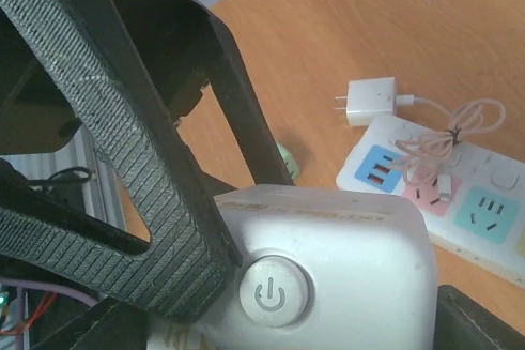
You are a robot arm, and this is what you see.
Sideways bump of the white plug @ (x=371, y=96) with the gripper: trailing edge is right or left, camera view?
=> Left.
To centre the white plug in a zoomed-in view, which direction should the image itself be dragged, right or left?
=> Left.
